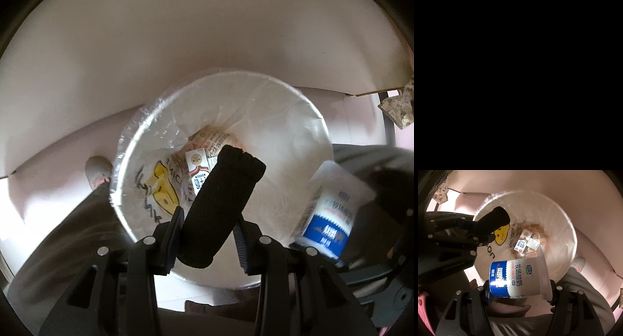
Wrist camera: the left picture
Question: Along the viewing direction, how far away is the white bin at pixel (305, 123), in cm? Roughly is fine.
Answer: 17 cm.

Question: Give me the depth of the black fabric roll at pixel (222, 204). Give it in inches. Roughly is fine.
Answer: 4 in.

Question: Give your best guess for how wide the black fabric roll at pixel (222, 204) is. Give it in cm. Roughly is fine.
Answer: 3 cm.

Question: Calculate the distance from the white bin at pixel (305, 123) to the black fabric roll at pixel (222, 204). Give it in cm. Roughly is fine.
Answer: 16 cm.

